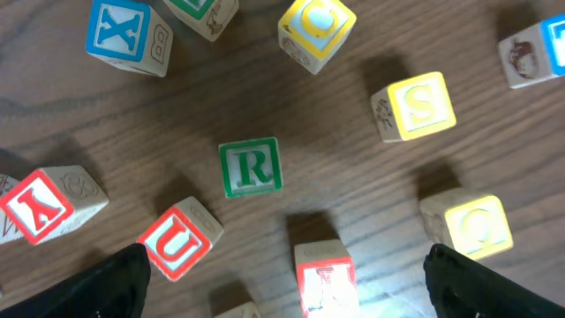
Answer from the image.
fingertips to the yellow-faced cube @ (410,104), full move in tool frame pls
0.066 m to the right, then 0.033 m up, then 0.073 m forward.
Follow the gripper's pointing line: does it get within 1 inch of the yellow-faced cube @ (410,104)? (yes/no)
No.
